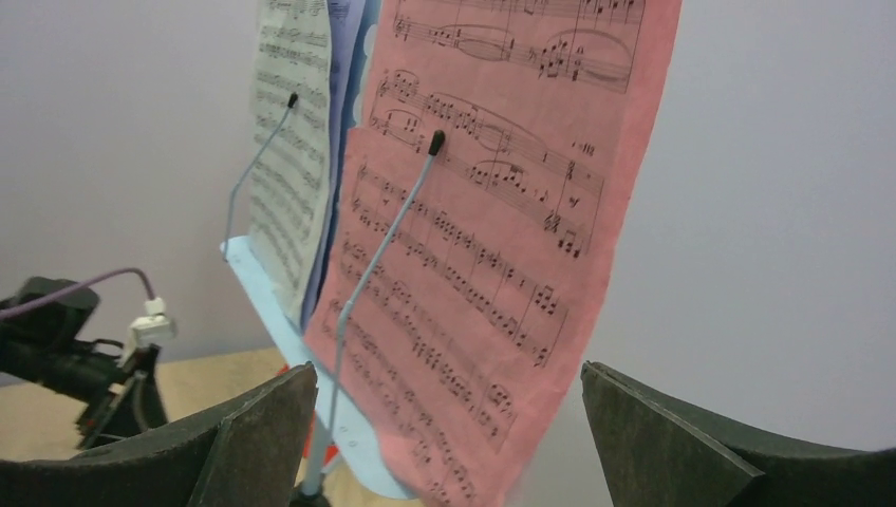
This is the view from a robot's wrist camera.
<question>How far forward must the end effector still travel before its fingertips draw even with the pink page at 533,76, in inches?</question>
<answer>Still 4.2 in.</answer>
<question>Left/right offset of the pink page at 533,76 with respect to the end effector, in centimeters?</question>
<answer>It comes to 3.6 cm right.</answer>
